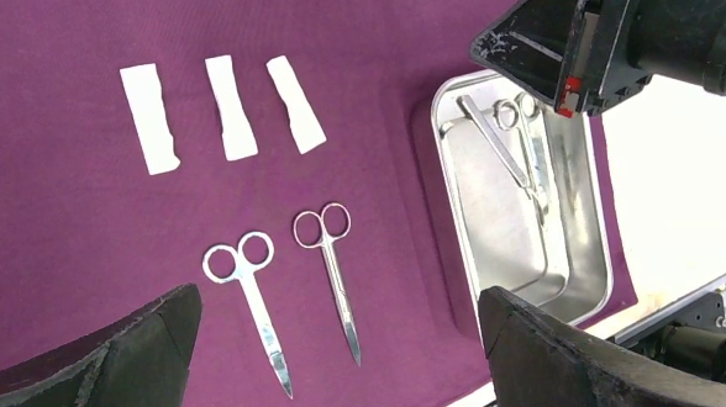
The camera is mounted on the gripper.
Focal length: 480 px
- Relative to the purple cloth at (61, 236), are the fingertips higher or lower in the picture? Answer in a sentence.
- In the picture, the fingertips appear lower than the purple cloth at (61, 236).
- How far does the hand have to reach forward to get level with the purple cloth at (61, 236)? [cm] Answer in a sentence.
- The forward distance from the fingertips along the approach axis to the purple cloth at (61, 236) is 11.7 cm.
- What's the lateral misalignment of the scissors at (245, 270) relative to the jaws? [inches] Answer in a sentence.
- In the left-right direction, the scissors at (245, 270) is displaced from the claw by 2.8 in to the left.
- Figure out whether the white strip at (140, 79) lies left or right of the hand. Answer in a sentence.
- Relative to my fingers, the white strip at (140, 79) is on my left.
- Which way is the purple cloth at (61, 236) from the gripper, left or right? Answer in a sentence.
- From the hand's current position, the purple cloth at (61, 236) is to the left.
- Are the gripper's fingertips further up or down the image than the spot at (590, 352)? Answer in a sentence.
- The gripper's fingertips are further up in the image.
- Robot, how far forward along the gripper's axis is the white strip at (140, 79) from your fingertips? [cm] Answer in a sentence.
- Counting only the direction the gripper points, the white strip at (140, 79) is ahead of the jaw tips by 20.2 cm.
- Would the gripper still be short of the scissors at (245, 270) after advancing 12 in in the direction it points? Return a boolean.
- False
